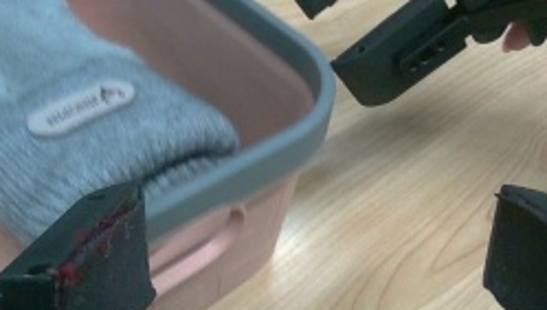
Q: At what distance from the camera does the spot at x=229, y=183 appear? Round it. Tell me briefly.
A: The camera depth at the spot at x=229, y=183 is 5 in.
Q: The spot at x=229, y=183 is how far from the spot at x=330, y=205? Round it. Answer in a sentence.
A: The segment joining the spot at x=330, y=205 and the spot at x=229, y=183 has a length of 5 in.
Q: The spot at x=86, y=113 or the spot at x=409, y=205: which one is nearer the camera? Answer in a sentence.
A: Comparing how far the spot at x=86, y=113 and the spot at x=409, y=205 are from the camera, the nearer is the spot at x=86, y=113.
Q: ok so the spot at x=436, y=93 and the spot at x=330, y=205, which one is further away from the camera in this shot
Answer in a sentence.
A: From the camera's viewpoint, the farther of the spot at x=436, y=93 and the spot at x=330, y=205 is the spot at x=436, y=93.
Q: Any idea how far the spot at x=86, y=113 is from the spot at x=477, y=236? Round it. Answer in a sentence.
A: The estimated distance from the spot at x=477, y=236 to the spot at x=86, y=113 is 7 in.
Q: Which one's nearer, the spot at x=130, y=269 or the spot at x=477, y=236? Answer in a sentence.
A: Weighing the spot at x=130, y=269 against the spot at x=477, y=236 for camera distance, the nearer is the spot at x=130, y=269.
